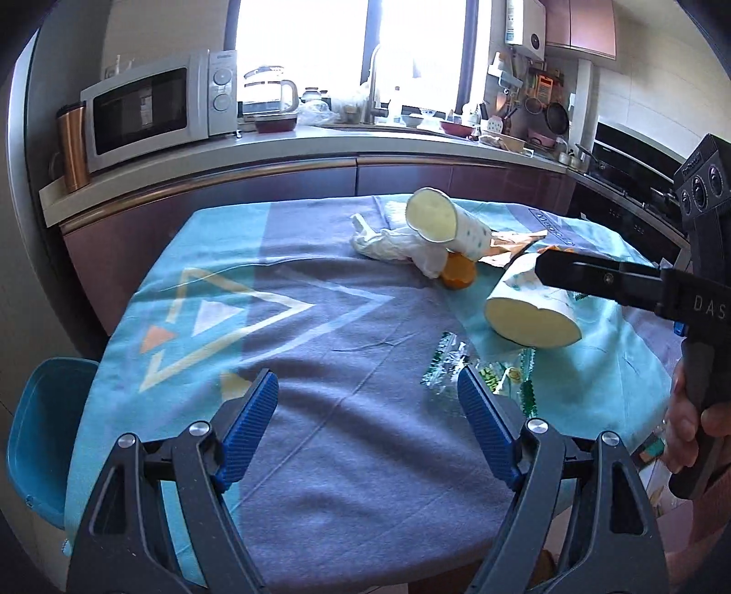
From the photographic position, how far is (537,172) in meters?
1.065

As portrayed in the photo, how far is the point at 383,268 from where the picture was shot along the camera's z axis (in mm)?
273

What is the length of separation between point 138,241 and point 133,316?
389mm

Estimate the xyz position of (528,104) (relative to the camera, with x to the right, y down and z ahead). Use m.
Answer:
(1.177, -1.401, 1.441)

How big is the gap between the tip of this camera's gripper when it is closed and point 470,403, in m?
0.052

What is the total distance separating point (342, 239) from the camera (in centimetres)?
31.9

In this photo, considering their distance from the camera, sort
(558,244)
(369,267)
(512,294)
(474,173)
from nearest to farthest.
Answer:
(512,294) → (369,267) → (558,244) → (474,173)

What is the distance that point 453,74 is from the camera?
4.215ft

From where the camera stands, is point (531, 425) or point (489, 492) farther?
point (489, 492)

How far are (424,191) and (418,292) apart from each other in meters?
0.106

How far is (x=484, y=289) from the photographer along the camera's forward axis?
0.266 m

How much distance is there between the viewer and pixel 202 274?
23.5 cm

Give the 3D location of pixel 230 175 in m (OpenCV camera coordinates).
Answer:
(-0.277, -0.243, 0.480)

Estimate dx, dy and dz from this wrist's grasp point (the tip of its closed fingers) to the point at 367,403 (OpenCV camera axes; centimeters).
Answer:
(0.0, 2.8, 2.7)

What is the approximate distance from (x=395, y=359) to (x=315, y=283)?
106mm

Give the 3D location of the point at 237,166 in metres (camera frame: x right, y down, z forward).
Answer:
(-0.264, -0.263, 0.484)

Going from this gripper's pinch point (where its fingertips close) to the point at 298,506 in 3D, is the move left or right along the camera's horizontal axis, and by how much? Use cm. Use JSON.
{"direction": "left", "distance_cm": 3.3}

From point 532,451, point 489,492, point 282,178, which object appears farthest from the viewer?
point 282,178

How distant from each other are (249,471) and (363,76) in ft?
4.865

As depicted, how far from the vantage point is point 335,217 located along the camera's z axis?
1.205 ft

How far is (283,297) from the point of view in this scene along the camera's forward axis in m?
0.230

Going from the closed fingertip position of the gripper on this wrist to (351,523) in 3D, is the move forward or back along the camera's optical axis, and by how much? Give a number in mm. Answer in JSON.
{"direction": "back", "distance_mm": 29}

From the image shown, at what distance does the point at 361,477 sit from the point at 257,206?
1.263 ft

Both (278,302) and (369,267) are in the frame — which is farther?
(369,267)

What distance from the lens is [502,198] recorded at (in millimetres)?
1005

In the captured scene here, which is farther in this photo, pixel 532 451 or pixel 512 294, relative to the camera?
pixel 512 294
